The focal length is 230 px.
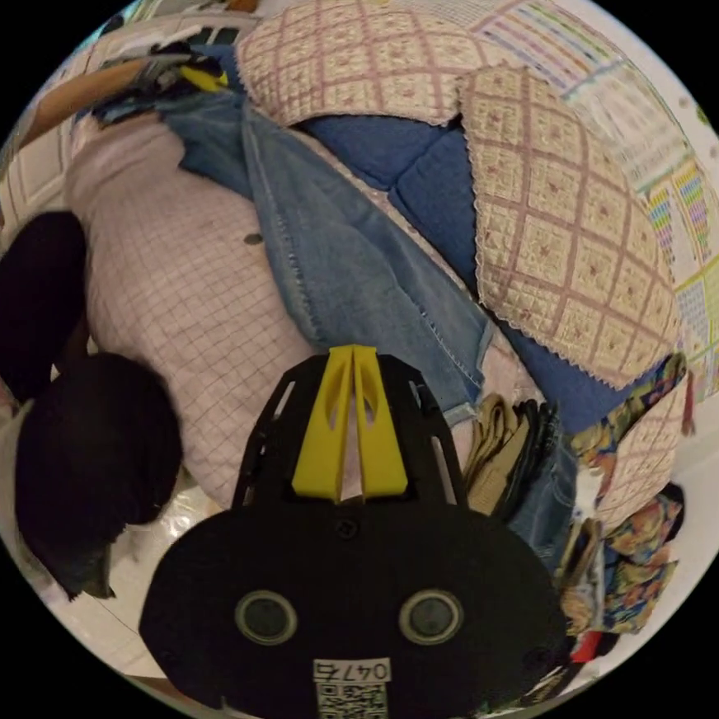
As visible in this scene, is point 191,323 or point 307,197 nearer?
point 191,323

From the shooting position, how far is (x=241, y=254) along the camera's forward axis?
1.296 ft

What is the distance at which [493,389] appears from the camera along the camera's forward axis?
2.088ft

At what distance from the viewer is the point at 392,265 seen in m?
0.57

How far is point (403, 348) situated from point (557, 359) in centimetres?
63.6

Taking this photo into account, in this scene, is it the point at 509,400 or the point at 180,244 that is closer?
the point at 180,244

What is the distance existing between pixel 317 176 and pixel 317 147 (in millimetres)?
271

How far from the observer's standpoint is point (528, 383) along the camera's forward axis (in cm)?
78.4

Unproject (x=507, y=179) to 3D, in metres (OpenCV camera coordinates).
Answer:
(0.456, -0.549, 0.493)

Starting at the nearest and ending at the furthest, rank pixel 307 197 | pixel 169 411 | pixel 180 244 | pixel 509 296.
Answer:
pixel 169 411 < pixel 180 244 < pixel 307 197 < pixel 509 296

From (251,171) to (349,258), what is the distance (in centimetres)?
38.0

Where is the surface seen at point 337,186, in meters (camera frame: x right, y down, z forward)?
(-0.068, -0.528, 0.594)

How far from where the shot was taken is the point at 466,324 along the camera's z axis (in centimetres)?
67.2

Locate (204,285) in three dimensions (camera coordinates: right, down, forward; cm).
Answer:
(-27.3, -12.7, 34.1)

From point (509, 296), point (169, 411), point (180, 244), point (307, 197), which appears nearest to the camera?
point (169, 411)

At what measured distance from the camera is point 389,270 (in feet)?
1.80

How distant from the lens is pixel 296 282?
428 millimetres

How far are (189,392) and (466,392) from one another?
0.59m

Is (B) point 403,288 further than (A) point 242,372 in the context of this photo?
Yes

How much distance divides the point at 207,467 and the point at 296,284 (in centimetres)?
35.1

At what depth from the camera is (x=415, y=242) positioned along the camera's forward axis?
0.69 m

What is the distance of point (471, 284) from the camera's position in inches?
29.12

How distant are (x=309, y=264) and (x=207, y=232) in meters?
0.23
